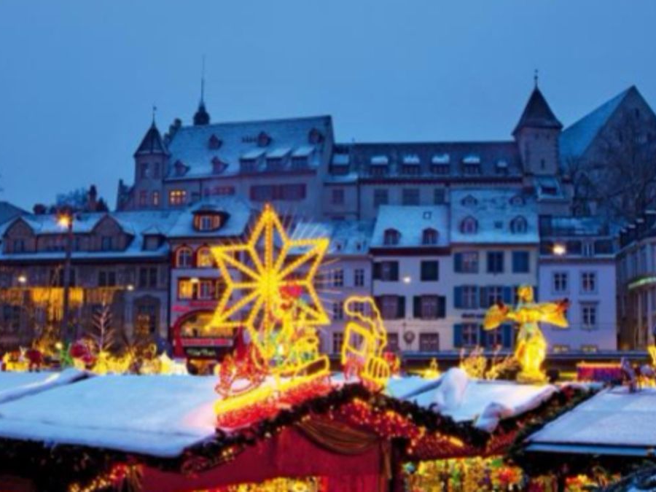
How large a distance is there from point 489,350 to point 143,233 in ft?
64.9

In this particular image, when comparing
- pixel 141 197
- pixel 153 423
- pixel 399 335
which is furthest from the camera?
pixel 141 197

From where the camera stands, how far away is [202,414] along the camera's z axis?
1141cm

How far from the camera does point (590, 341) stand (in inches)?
2079

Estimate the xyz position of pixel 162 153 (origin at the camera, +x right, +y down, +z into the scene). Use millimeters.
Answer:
(-11311, -6316, 74762)

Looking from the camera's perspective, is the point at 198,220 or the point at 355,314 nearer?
the point at 355,314

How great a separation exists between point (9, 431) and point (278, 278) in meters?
3.42

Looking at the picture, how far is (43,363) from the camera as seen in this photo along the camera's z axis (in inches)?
930

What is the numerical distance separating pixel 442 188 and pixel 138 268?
74.9 ft

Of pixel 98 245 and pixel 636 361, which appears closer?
pixel 636 361

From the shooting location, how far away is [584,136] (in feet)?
261

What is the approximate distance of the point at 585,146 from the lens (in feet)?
251

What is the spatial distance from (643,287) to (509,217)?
24.3 ft

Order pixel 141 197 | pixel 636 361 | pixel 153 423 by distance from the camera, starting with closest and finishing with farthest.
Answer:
pixel 153 423, pixel 636 361, pixel 141 197

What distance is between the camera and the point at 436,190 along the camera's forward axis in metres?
71.5

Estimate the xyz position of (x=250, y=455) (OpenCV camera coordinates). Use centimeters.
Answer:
(-85, 230, 1202)

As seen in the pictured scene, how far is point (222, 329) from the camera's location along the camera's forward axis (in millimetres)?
56849

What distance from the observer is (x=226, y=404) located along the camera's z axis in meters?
11.2

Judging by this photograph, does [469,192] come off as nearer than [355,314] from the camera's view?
No

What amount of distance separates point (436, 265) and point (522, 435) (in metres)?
41.5

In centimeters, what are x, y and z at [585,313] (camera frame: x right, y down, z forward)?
(1252, 329, 5289)

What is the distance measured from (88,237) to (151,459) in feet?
165

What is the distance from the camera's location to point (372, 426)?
495 inches
